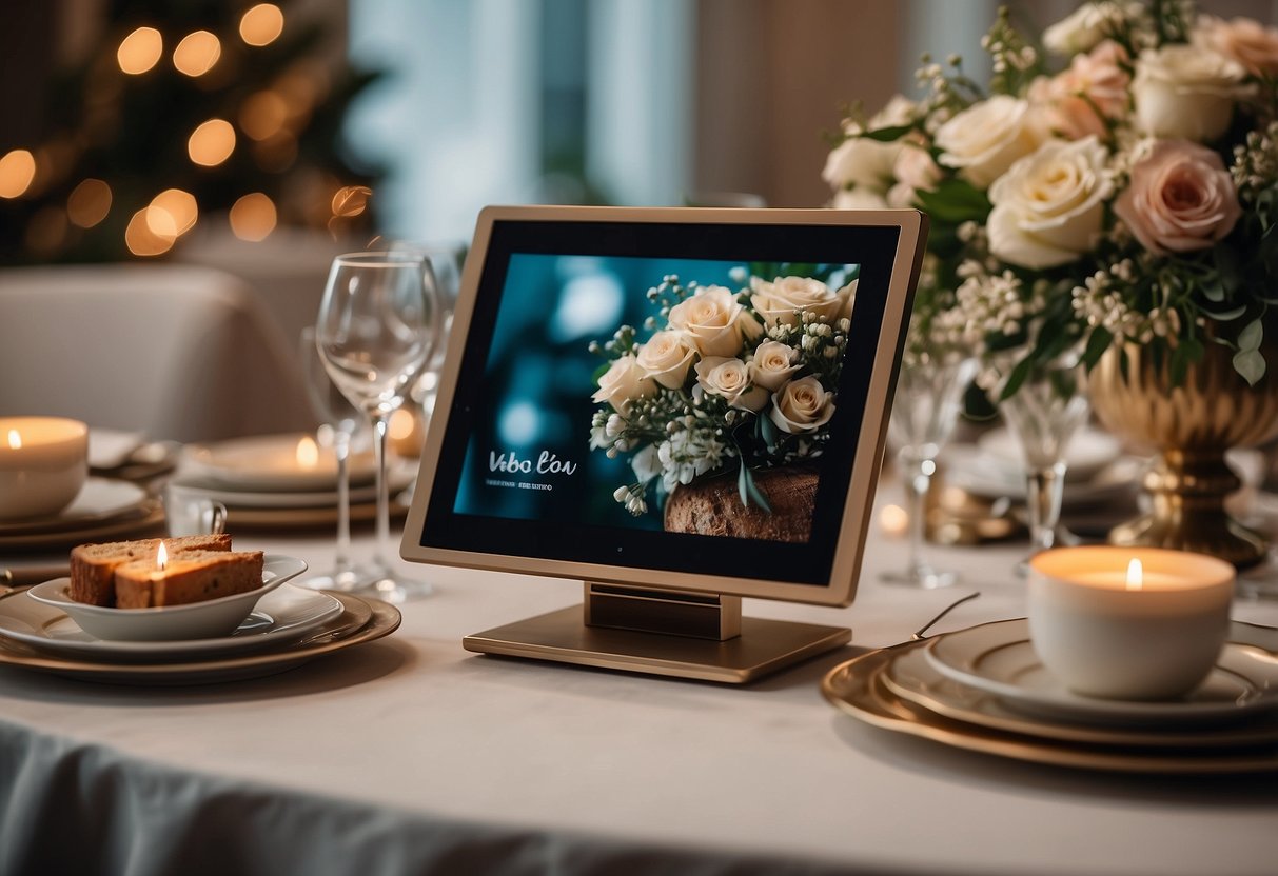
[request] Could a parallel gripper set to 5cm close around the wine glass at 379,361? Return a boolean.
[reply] false
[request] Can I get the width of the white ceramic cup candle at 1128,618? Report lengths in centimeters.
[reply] About 8.6cm, judging by the image.
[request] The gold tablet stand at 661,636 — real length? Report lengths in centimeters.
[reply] I'd guess 19.7cm.
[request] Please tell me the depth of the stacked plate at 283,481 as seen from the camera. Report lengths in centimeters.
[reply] The depth is 153.9cm.
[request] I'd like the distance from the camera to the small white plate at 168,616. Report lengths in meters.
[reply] Approximately 1.108m.
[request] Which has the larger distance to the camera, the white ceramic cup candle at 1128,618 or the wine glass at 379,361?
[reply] That's the wine glass.
